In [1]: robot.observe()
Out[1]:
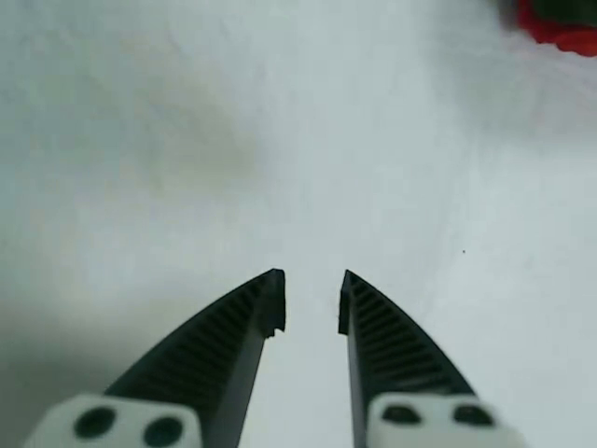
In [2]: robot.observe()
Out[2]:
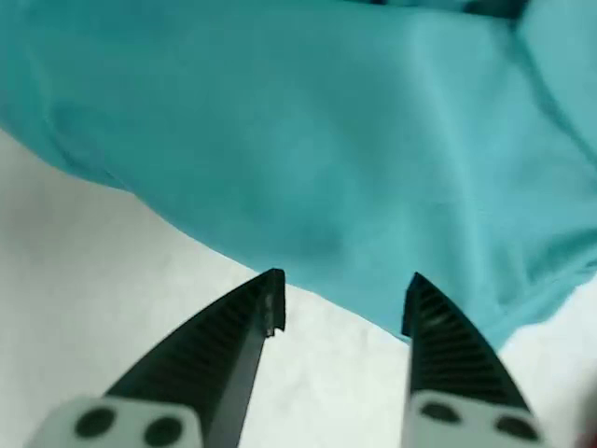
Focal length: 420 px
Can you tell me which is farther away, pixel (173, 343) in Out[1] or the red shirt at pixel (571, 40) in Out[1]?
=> The red shirt at pixel (571, 40) in Out[1] lies farther out.
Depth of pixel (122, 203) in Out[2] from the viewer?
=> Approximately 0.177 meters.
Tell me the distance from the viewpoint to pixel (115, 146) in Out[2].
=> Maybe 0.165 meters.
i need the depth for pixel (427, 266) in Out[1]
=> 0.187 meters or so.
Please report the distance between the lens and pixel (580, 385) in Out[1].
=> About 0.200 meters from the camera.
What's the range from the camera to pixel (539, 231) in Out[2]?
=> Estimated at 0.180 meters.
